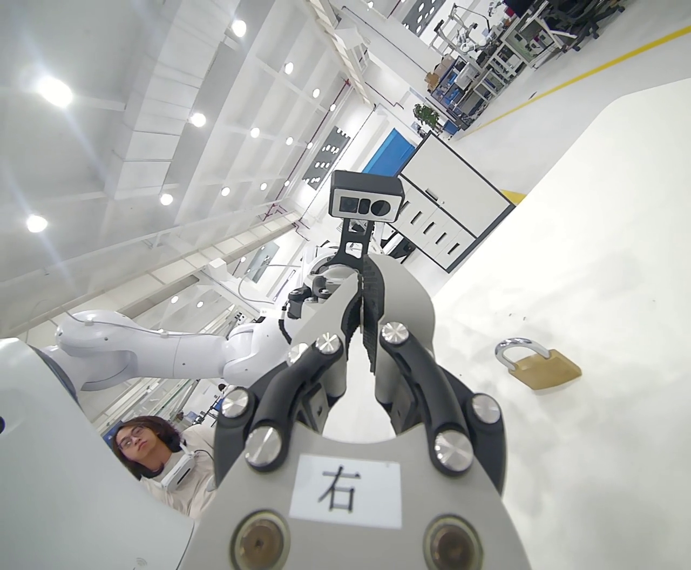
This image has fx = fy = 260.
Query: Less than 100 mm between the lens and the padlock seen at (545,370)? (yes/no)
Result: no
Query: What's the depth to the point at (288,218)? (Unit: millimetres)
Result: 6174 mm
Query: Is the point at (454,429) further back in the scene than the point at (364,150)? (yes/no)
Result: no
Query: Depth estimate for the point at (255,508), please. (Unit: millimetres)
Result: 48 mm
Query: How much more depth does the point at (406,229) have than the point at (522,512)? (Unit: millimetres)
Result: 2062 mm
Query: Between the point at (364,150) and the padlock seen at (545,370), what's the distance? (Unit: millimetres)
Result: 6342 mm
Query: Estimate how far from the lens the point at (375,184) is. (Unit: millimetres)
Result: 226 mm
